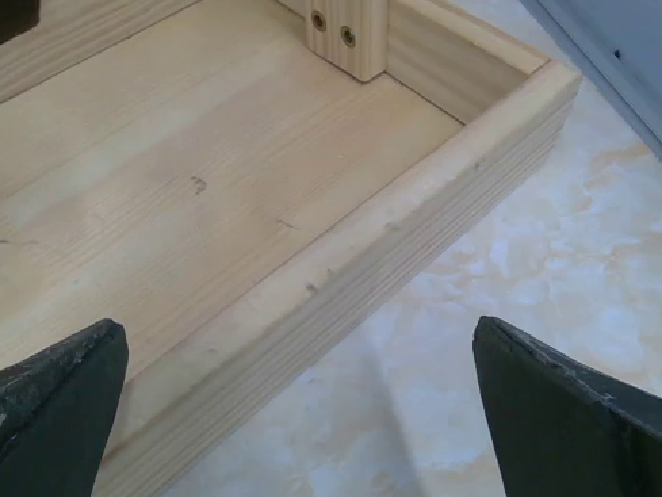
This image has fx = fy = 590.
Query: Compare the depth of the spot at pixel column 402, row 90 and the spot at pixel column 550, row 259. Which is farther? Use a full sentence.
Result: Ranking the spot at pixel column 402, row 90 and the spot at pixel column 550, row 259 by depth, the farther comes out as the spot at pixel column 402, row 90.
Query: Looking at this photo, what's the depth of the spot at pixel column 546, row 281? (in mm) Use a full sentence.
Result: The distance between the lens and the spot at pixel column 546, row 281 is 250 mm.
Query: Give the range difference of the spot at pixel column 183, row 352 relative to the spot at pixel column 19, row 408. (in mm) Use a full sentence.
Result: The spot at pixel column 183, row 352 is more remote from the camera than the spot at pixel column 19, row 408 by 82 mm.
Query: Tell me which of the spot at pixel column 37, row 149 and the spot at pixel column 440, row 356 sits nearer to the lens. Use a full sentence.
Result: In the comparison between the spot at pixel column 37, row 149 and the spot at pixel column 440, row 356, the closer to the camera is the spot at pixel column 440, row 356.
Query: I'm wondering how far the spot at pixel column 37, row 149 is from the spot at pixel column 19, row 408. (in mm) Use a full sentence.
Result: The spot at pixel column 37, row 149 lies at a distance from the spot at pixel column 19, row 408 of about 230 mm.
